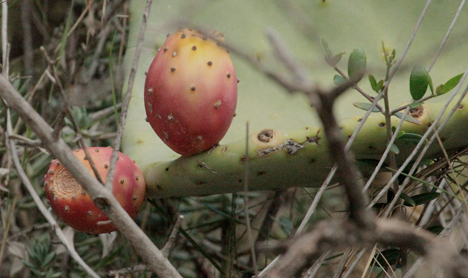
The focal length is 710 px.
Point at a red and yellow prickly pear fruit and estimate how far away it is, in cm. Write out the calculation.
Pixel: (191, 92)
Endpoints: (189, 154), (193, 30)
Apparent size = √((193 − 189)² + (154 − 30)²) = 124 px
True size ≈ 7.1 cm
Depth = focal length × true size ÷ apparent size = 710 × 7.1 ÷ 124 = 40.7 cm
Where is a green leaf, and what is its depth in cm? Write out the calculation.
Pixel: (419, 82)
Endpoints: (416, 100), (420, 65)
Apparent size = √((420 − 416)² + (100 − 65)²) = 35 px
True size ≈ 1.9 cm
Depth = focal length × true size ÷ apparent size = 710 × 1.9 ÷ 35 = 38.5 cm
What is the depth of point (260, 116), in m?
0.498
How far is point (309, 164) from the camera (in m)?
0.399
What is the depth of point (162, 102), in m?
0.408
